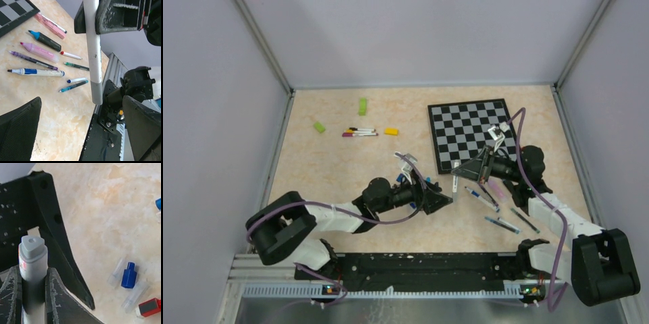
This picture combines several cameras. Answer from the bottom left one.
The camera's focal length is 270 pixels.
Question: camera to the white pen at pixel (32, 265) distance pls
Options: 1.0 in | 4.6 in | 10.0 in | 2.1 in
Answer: 4.6 in

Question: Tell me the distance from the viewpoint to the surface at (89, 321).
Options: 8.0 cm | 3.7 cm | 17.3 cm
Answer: 8.0 cm

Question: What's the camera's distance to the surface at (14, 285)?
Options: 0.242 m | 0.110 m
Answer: 0.110 m

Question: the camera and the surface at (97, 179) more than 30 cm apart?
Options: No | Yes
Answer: Yes

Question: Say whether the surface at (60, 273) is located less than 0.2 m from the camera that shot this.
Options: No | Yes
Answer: No

